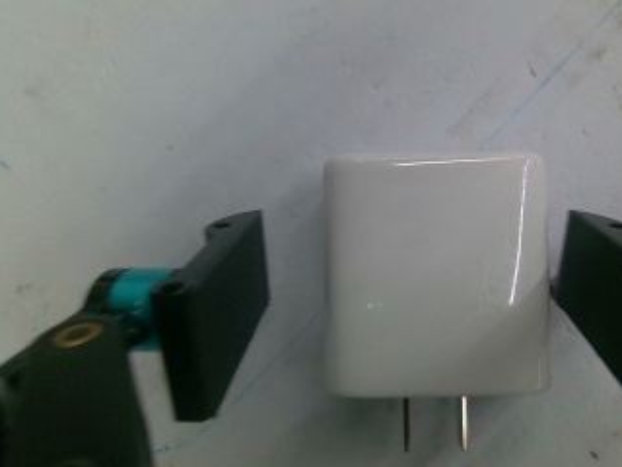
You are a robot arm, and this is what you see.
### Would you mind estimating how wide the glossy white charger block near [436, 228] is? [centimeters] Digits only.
4.5

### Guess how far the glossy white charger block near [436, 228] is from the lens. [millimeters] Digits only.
88

